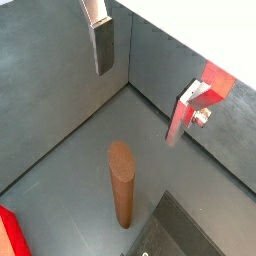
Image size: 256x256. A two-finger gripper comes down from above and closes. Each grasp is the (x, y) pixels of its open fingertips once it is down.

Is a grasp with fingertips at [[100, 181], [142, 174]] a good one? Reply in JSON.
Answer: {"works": true}

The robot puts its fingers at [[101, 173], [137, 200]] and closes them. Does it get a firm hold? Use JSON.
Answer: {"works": true}

